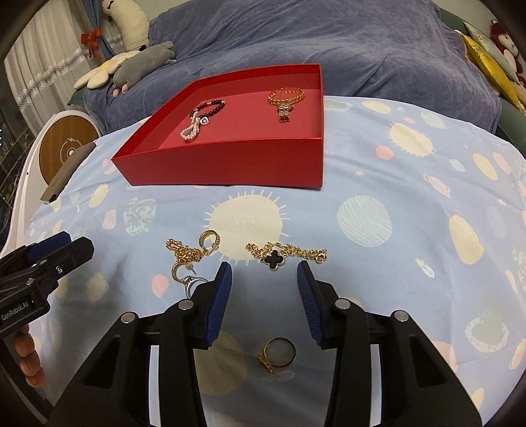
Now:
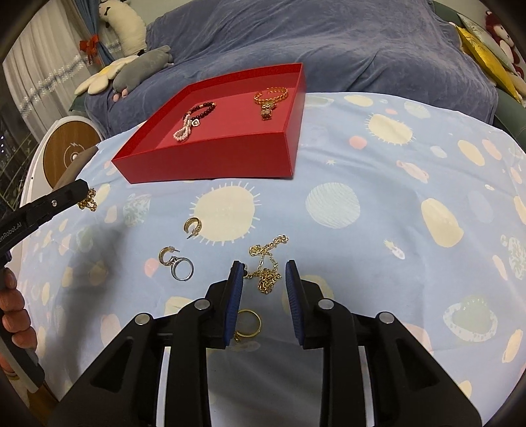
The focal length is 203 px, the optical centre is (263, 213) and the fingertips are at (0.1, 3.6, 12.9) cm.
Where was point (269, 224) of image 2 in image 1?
[300, 241]
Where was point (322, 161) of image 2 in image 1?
[350, 171]
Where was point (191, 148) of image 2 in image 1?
[201, 149]
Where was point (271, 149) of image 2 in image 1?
[297, 155]
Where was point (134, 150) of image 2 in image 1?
[136, 149]
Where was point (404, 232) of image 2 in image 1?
[433, 250]
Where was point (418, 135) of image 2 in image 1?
[438, 146]
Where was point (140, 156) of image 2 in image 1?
[143, 156]
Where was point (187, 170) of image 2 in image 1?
[198, 173]
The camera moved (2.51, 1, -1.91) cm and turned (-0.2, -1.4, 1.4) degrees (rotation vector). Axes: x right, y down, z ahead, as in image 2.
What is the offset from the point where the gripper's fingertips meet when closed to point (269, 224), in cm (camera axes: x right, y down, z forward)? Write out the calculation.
Same point in image 1: (300, 241)
Lens distortion: small
Corrected for the turn = (300, 241) rotated by (0.2, 1.4, -1.4) degrees = (306, 239)
Disparity in x = 306 − 269 = 37 px
Pixels from centre = 306 − 263 = 43 px
Depth = (focal length × move right − pixels from centre × move ahead) / disparity = (203 × 2.51 − 43 × (-1.91)) / 37 = (509.53 − (-82.13)) / 37 = 591.66 / 37 = 16.0 cm
Right of the camera = (x − centre x) × depth / focal length = (269 − 263) × 16.0 / 203 = 0.5 cm
Down from the camera = (y − centre y) × depth / focal length = (224 − 213) × 16.0 / 203 = 0.9 cm
Offset = (right, down, depth) − fingertips = (0.5, 0.9, 16.0) − (0.1, 3.6, 12.9) = (0.4, -2.7, 3.1) cm
Is that point where the fingertips would close? no
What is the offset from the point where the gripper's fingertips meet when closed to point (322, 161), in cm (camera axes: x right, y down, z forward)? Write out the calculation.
Same point in image 1: (350, 171)
Lens distortion: too large to triangulate
Depth ≈ 19.0 cm
Right of the camera ≈ 5.8 cm
Down from the camera ≈ -5.1 cm
Offset = (right, down, depth) − fingertips = (5.8, -5.1, 19.0) − (0.1, 3.6, 12.9) = (5.7, -8.7, 6.1) cm
Is that point where the fingertips would close? no
